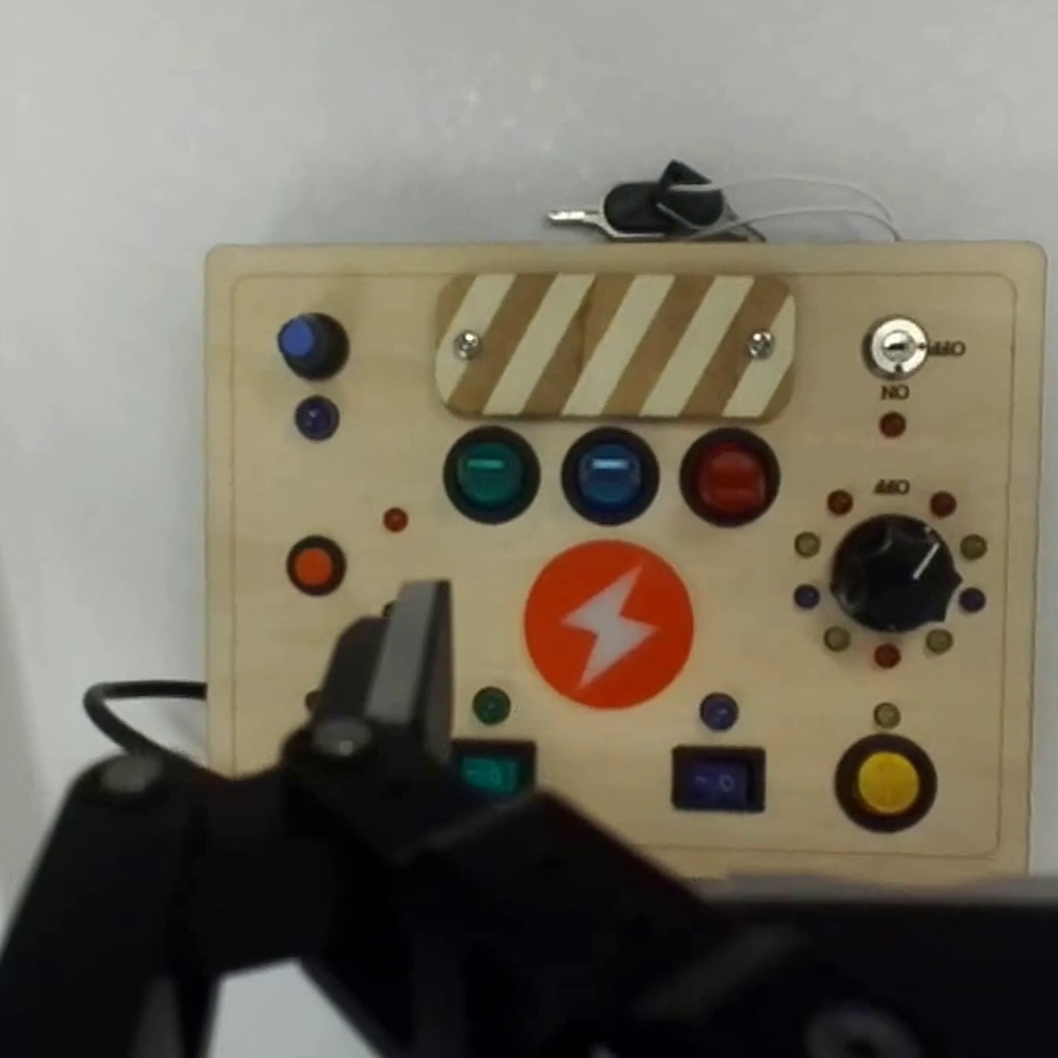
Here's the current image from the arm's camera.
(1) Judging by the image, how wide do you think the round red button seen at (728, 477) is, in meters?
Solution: 0.022 m, roughly.
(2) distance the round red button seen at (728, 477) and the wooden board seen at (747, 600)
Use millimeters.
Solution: 30 mm or so.
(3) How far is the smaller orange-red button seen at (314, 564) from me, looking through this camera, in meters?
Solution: Maybe 0.274 m.
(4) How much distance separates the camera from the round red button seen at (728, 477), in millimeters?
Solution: 261 mm.
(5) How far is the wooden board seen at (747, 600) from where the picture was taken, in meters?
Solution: 0.269 m from the camera.
